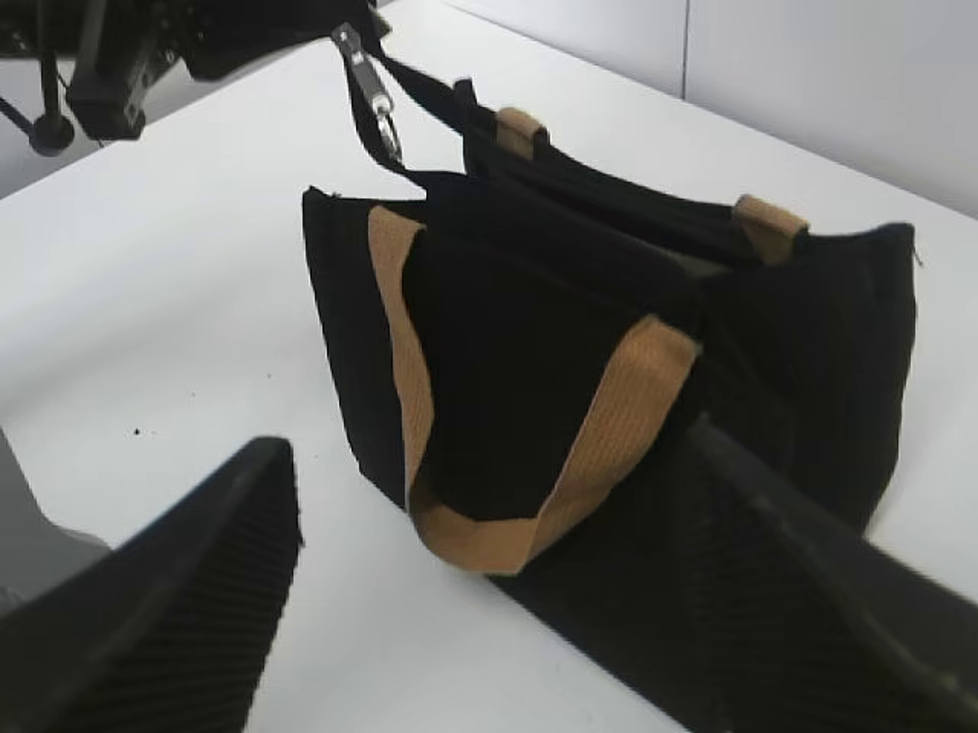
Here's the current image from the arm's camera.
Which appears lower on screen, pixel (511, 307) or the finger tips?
the finger tips
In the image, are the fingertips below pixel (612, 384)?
yes
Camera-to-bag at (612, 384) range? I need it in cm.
around 25.6cm
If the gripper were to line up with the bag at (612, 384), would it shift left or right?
right
